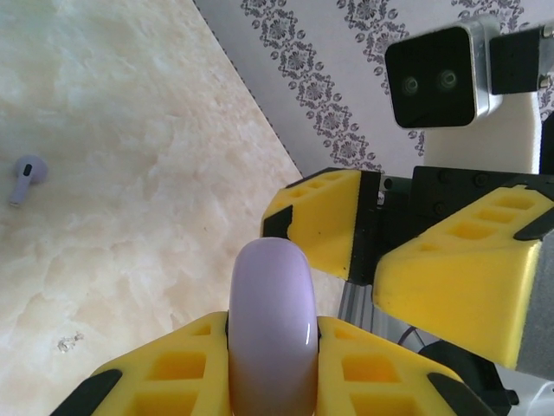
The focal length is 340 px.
| range to the case at 270,329 | 2.7 inches. |
| range to pixel 458,178 | 5.9 inches. |
| range to pixel 251,281 | 2.9 inches. |
| range to pixel 192,243 | 11.6 inches. |
| range to pixel 91,236 | 8.7 inches. |
| range to pixel 86,292 | 8.0 inches. |
